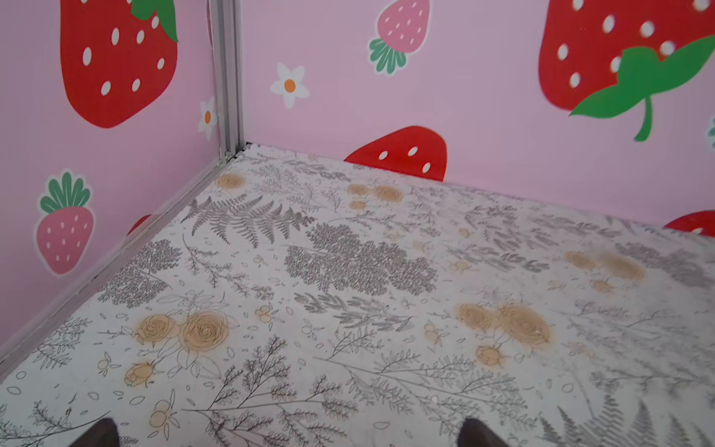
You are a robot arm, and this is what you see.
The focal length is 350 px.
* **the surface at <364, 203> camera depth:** 46.1 cm
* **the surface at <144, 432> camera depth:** 19.8 cm
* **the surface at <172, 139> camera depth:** 43.7 cm
